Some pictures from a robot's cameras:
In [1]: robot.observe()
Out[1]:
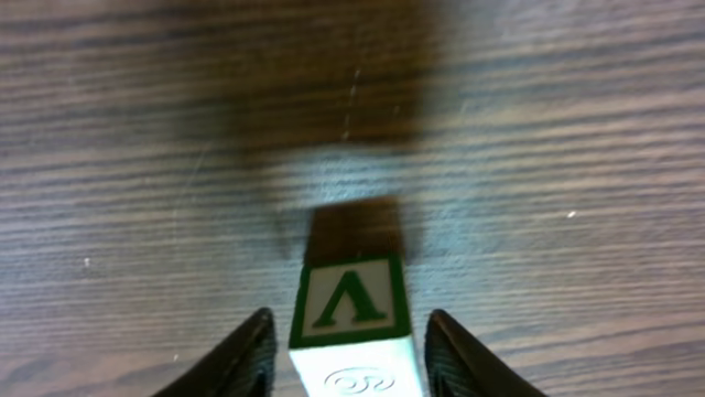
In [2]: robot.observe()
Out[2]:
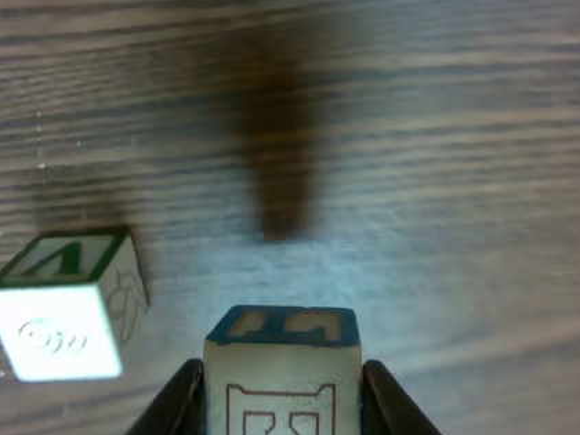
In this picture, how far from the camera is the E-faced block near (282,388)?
Looks like 0.083 m.
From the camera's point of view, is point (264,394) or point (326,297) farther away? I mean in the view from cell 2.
Point (326,297) is further away.
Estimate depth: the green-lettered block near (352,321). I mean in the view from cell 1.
Looks like 0.087 m.
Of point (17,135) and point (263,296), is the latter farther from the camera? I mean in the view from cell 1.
Yes.
